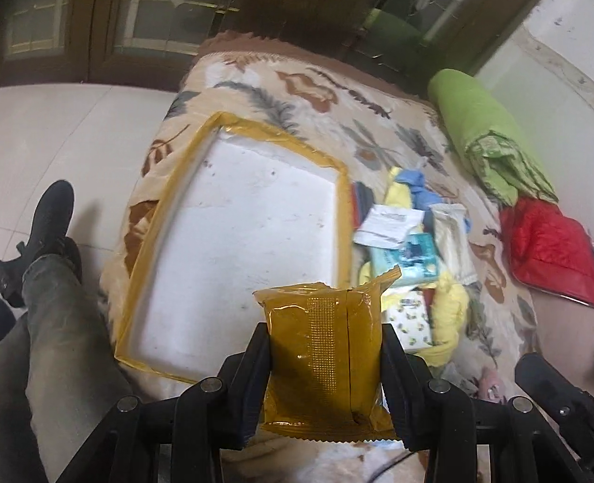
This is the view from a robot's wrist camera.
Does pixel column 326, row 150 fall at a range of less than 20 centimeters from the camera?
no
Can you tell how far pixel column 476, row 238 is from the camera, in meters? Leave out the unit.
0.499
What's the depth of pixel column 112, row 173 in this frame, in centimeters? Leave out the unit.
73.7
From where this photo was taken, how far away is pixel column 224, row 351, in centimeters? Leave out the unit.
22.7
